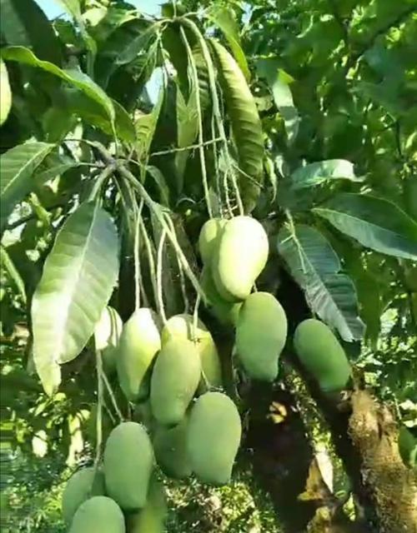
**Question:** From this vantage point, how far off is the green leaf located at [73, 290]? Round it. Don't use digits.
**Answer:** one hundred eighty-two centimetres

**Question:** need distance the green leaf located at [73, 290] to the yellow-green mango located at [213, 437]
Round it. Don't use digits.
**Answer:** twenty-three centimetres

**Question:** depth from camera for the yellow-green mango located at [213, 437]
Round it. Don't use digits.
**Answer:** one hundred eighty-one centimetres

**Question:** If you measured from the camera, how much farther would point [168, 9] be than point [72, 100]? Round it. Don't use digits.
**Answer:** thirty-four centimetres

